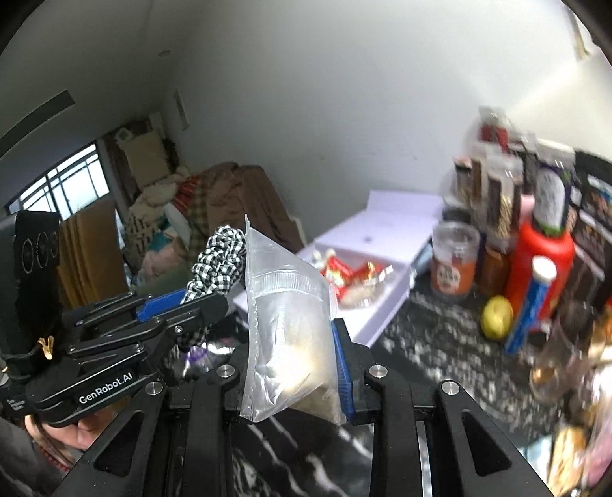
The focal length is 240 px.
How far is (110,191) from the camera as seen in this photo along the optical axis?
8.500ft

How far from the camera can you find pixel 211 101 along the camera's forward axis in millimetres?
1200

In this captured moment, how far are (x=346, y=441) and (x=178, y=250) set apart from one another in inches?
43.05

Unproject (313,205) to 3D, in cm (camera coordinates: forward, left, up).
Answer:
(94.8, -2.9, 17.1)

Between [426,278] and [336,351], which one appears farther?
[426,278]

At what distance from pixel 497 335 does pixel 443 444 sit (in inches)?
12.11

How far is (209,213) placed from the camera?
838mm

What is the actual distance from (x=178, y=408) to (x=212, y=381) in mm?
16

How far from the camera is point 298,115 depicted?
0.759 metres

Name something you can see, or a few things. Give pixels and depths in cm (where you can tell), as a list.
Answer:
- clear zip bag (285, 329)
- red bottle (529, 254)
- yellow fruit (497, 317): 24.6 cm

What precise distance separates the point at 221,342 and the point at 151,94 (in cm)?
297.7

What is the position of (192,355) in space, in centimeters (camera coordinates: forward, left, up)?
(31.5, 17.4, -16.2)

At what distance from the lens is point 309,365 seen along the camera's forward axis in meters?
0.089

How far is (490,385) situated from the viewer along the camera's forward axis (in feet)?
0.675

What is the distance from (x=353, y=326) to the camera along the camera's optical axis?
36.1 centimetres

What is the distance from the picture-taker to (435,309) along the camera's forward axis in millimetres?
352

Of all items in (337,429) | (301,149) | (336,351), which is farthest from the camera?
(301,149)

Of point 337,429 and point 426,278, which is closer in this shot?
point 337,429
